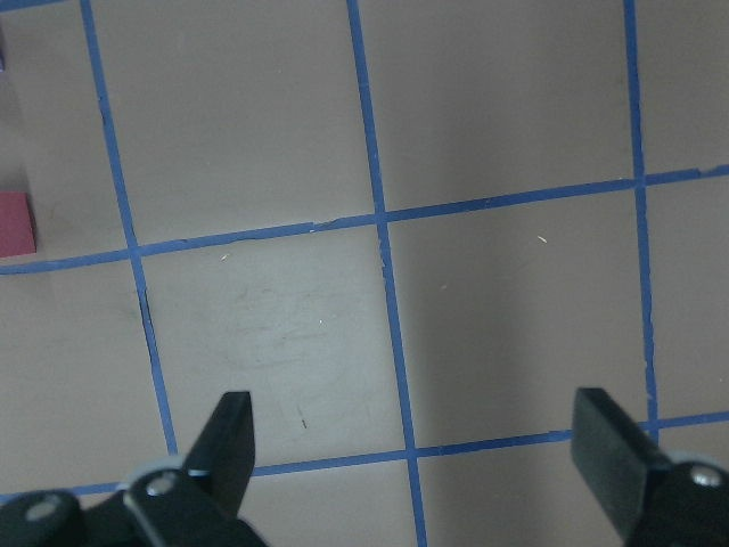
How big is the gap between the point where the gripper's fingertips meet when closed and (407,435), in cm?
39.3

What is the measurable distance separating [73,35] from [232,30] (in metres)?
0.147

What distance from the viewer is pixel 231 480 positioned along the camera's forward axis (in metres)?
0.122

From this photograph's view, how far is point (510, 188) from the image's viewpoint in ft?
1.619

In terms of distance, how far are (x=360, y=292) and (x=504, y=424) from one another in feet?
0.636

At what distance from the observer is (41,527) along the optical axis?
8.7cm

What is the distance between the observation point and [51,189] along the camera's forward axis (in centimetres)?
50.5

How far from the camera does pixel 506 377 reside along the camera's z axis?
52.0 cm

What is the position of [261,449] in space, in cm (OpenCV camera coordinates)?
(-11.3, 18.0, 53.7)

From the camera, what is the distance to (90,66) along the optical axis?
1.600 ft

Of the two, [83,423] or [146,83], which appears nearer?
[146,83]

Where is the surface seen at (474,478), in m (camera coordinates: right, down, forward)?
(0.101, 0.208, 0.536)

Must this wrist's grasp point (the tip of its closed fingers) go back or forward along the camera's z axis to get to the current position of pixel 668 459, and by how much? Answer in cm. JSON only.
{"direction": "back", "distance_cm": 5.0}

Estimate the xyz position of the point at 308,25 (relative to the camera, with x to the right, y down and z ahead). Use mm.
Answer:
(-59, -221, 477)

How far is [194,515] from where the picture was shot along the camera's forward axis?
0.088 m

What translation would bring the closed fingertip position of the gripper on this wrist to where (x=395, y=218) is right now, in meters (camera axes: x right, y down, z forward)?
(0.009, -0.089, 0.341)

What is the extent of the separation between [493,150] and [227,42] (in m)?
0.261

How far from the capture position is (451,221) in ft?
1.638

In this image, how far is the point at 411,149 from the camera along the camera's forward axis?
0.491 metres

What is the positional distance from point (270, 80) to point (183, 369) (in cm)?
29.0

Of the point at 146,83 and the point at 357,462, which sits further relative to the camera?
the point at 357,462

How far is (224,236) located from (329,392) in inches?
7.20

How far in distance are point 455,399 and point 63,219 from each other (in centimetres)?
41.6

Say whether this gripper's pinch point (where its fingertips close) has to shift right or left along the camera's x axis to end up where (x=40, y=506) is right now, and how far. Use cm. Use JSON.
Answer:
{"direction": "left", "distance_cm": 6.9}

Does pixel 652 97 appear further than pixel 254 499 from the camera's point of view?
No
